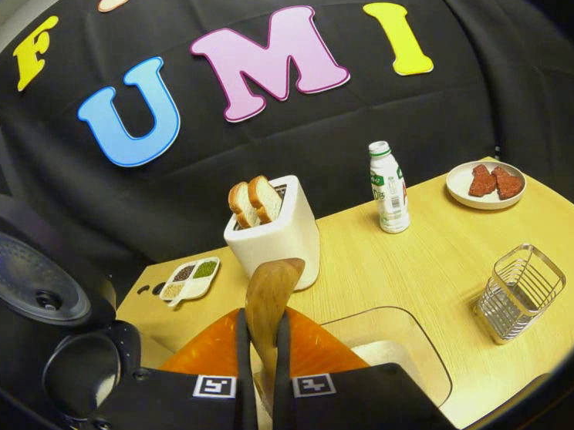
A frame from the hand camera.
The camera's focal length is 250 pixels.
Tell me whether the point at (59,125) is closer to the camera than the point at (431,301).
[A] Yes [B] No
[B]
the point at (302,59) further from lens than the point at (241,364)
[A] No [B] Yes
[B]
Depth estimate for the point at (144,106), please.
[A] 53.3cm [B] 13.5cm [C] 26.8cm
[A]
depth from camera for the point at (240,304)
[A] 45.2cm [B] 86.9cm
[A]
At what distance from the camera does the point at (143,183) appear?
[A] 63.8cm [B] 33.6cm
[A]
